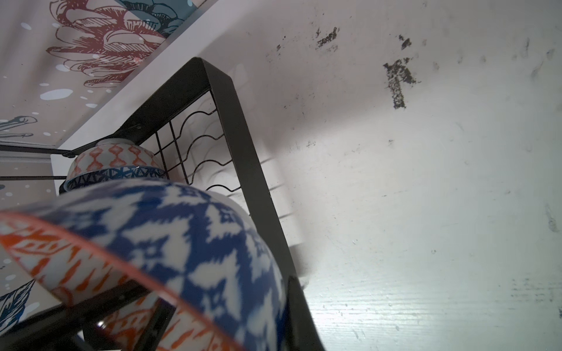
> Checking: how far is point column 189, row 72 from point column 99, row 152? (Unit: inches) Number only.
6.0
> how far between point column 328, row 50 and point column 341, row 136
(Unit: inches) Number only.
3.7
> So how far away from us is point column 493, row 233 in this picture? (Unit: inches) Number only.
6.7
